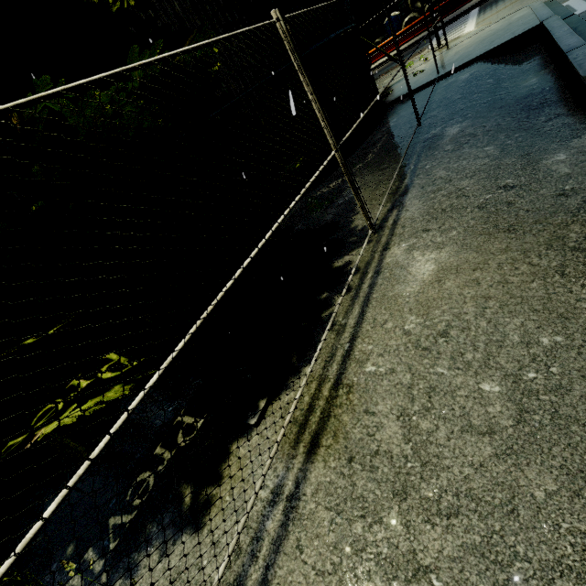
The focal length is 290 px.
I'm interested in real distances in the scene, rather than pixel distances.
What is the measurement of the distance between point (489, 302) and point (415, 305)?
699 millimetres

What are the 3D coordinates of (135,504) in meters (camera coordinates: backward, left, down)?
(-3.26, 1.76, 2.35)

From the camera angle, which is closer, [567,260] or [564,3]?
[567,260]

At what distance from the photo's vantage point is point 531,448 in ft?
6.98

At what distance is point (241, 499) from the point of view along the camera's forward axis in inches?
104

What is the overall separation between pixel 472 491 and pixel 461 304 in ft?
5.51

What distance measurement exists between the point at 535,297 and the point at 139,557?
4.49 metres

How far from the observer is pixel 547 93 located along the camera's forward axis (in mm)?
6016

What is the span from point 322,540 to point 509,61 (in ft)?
41.9

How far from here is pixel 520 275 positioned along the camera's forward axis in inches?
118

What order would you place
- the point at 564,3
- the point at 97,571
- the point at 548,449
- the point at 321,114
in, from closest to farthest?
the point at 548,449, the point at 97,571, the point at 321,114, the point at 564,3

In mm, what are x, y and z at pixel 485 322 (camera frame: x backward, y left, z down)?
(-2832, -1863, 288)

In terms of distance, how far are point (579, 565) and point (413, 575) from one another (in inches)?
35.4

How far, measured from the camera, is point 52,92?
5.44 feet

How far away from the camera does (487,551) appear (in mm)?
1794

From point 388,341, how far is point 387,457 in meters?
1.12

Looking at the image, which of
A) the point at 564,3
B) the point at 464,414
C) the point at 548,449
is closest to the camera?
the point at 548,449

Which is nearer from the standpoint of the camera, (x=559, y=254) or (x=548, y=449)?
(x=548, y=449)

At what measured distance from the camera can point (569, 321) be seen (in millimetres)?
2586

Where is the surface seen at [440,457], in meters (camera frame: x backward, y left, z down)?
(-2.34, -1.18, 1.31)

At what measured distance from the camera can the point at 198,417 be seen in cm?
380

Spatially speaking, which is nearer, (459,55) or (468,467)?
(468,467)

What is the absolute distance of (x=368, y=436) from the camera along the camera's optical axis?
2.62m
